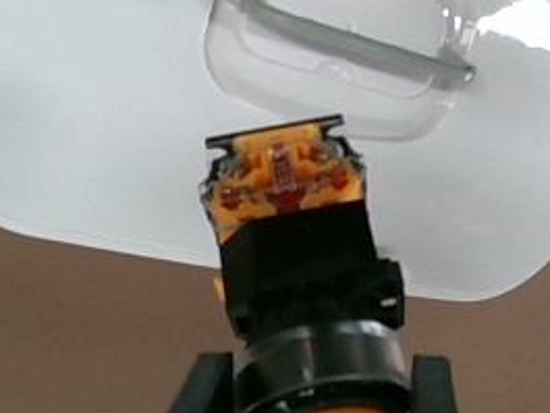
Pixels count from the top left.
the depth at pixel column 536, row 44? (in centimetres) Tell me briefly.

From where the picture was taken, pixel column 536, row 44 is about 38.2 centimeters away.

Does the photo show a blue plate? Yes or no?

no

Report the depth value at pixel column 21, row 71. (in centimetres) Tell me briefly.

The distance between the lens and pixel column 21, row 71 is 31.3 centimeters.

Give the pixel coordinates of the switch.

column 304, row 304

